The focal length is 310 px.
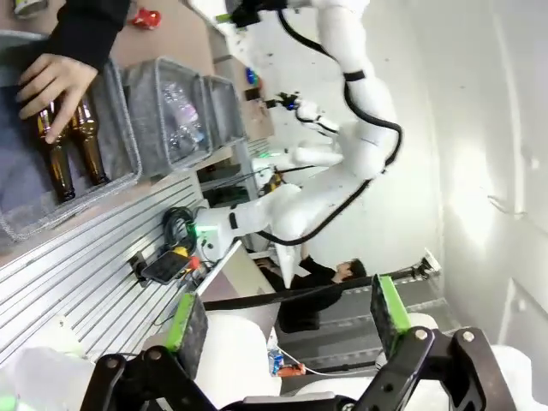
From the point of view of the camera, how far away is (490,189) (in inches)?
88.43

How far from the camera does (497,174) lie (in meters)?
2.071

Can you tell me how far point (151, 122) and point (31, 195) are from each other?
0.829 ft

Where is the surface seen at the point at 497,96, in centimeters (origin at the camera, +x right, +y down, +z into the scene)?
(168.4, -86.6, 181.0)

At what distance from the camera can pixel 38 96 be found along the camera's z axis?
27.0 centimetres

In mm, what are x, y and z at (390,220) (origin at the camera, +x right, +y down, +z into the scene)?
(1466, 128, 3746)

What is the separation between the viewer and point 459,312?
3.272m

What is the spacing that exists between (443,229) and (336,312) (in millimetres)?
1775

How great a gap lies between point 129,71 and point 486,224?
2971 millimetres

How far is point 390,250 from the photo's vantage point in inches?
152.87

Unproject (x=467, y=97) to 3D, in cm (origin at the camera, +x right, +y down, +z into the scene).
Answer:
(172.7, -101.4, 227.3)

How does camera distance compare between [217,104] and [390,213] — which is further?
[390,213]

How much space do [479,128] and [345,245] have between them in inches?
88.35

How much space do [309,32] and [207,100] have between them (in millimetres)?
2892

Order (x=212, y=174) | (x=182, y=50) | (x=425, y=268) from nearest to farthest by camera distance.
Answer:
(x=425, y=268) < (x=182, y=50) < (x=212, y=174)

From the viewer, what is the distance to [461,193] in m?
2.891

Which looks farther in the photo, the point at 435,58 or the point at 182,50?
the point at 435,58

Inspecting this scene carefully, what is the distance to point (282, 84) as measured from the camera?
334.8 centimetres

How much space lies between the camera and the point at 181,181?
3.510ft

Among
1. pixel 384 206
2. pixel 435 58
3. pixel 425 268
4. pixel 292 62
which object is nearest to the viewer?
pixel 425 268

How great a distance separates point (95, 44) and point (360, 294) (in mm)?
4277

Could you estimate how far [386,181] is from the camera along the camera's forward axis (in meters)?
3.589

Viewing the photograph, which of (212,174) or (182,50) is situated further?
(212,174)
